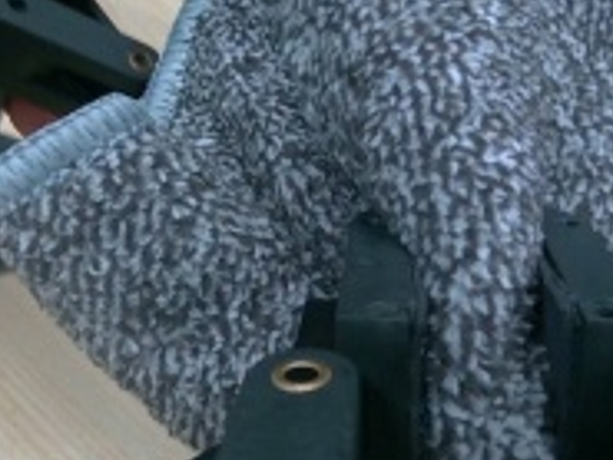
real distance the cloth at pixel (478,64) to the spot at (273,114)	3cm.
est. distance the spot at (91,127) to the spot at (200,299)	3cm.
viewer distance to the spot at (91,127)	11cm.
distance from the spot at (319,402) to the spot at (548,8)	8cm.
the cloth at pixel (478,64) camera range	9cm.
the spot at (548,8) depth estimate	11cm.
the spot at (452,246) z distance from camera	9cm.
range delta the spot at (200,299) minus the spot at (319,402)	3cm.
